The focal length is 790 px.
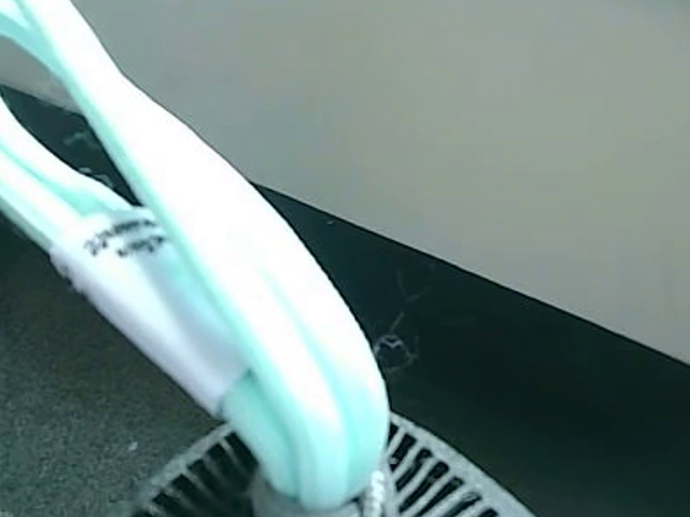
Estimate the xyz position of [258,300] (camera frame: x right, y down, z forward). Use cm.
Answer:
(-0.9, 0.5, 8.8)

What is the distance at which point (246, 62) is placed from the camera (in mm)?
469

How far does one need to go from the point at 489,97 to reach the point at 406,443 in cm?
31.5

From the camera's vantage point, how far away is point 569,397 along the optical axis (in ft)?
1.498

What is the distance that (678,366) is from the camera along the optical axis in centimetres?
47.8

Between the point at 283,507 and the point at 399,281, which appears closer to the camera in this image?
the point at 283,507

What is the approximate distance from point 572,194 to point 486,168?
1.91 inches

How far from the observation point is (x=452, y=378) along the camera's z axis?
0.462m

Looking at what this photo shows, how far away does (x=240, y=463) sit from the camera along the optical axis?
0.360 feet

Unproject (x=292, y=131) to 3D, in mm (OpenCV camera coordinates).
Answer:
(-32, -77, 488)

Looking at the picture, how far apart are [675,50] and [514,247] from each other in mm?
147

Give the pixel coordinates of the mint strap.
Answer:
(154, 262)

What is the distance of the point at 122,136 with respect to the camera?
91 millimetres

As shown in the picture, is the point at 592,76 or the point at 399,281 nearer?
the point at 592,76

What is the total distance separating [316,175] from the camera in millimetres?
501

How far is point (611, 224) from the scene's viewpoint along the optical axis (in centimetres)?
41.0

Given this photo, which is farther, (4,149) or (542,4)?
(542,4)
